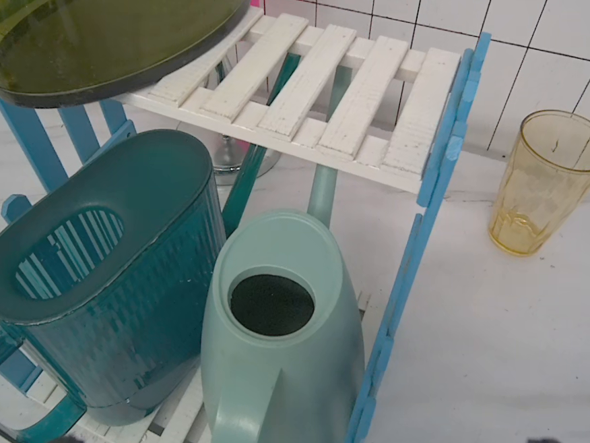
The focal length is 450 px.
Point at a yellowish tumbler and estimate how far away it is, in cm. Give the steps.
Location: (562, 179)
Endpoints: (510, 156), (575, 207)
Apparent size = sqrt((575 - 510)^2 + (207 - 156)^2) = 83 px
Real size: about 7.9 cm
Depth = focal length * real size / apparent size = 450 * 7.9 / 83 = 42.8 cm
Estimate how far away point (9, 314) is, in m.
0.248
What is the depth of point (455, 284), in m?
0.493
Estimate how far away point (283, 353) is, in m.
0.254
